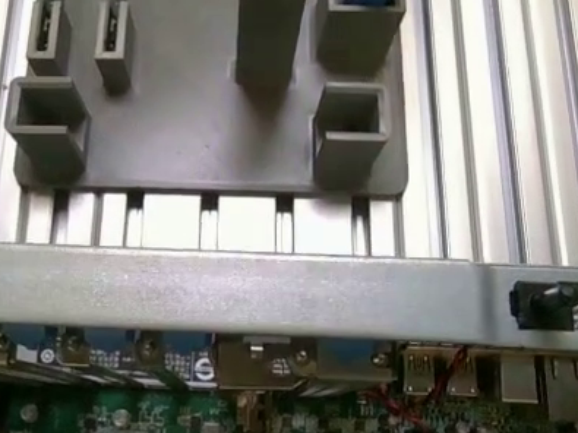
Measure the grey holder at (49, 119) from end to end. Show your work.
True span ~ 5.5 cm
Edge pixels: (47, 78), (47, 183)
Span in pixels = 183 - 78 = 105 px
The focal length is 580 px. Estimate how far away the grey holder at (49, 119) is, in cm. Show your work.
Distance from the camera = focal length * true span / span in pixels = 580 * 5.5 / 105 = 30.4 cm
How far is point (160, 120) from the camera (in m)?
0.306
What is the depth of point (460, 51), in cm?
32.3
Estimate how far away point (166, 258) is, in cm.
11.6
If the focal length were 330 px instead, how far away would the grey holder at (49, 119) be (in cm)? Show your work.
Distance from the camera = focal length * true span / span in pixels = 330 * 5.5 / 105 = 17.3 cm
